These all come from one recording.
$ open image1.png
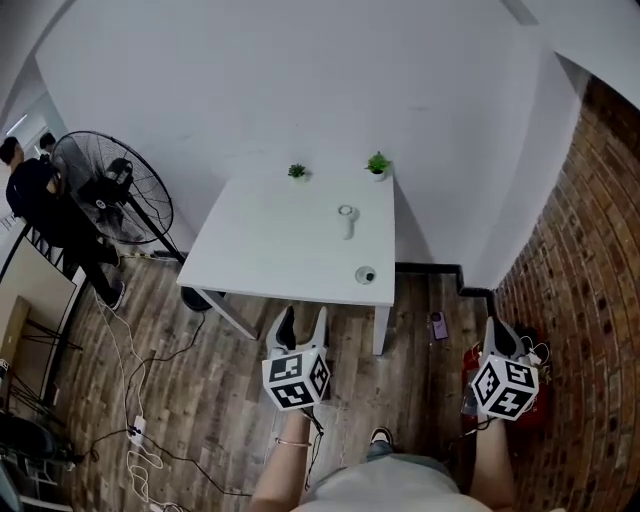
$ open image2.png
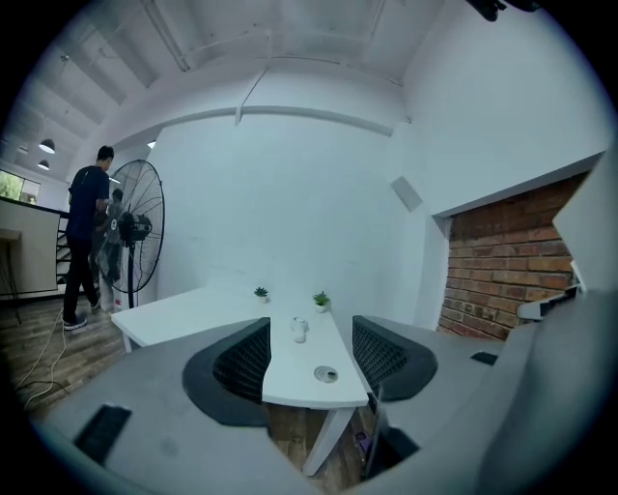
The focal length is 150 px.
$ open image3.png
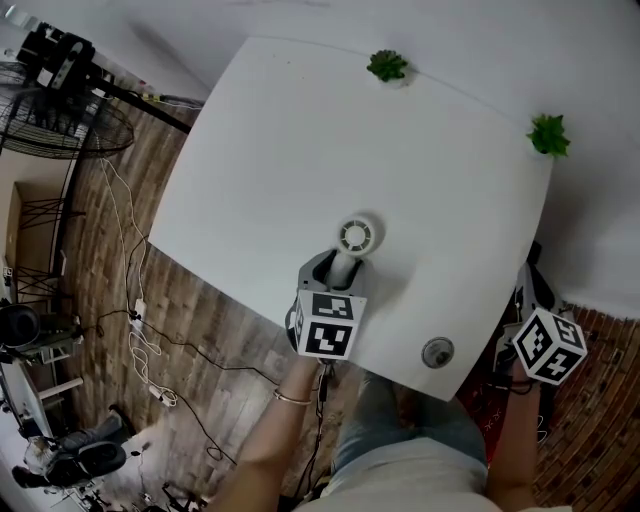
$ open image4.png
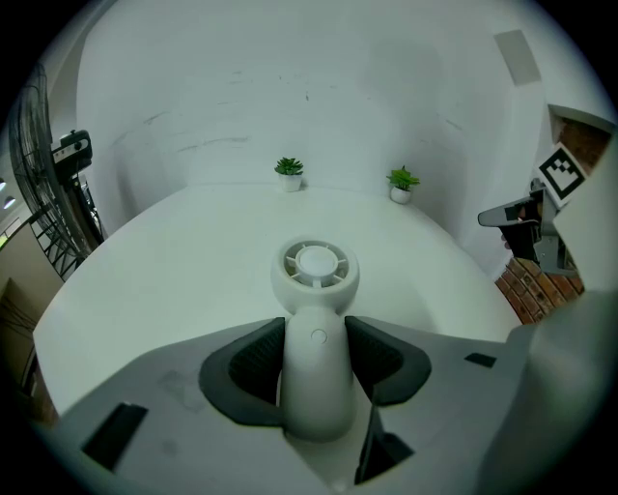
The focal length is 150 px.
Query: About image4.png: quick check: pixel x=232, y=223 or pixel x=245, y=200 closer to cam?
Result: pixel x=232, y=223
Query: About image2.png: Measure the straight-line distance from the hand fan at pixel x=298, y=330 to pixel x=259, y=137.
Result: about 119 cm
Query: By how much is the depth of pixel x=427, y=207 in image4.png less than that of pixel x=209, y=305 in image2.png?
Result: 12 cm
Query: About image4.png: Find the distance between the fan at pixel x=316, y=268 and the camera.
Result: about 10 cm
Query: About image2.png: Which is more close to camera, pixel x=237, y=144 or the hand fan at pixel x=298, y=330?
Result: the hand fan at pixel x=298, y=330
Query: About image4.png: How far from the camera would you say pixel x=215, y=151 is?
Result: about 35 cm
